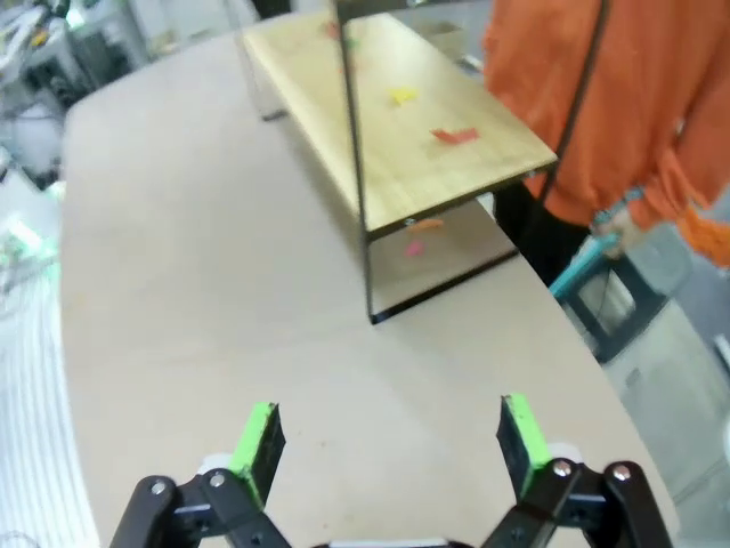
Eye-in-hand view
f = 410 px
In this picture, how far from the camera is the point at (x=626, y=317), in centimetres? Roughly is fine.
Answer:
108
How far into the scene is the point at (x=61, y=109), counting from the camera, in centimetres? Roughly is fine.
Answer:
168
How far are the point at (x=61, y=109) and the point at (x=626, y=317) from each other, in centimetres? Roughly is fine.
Answer:
274
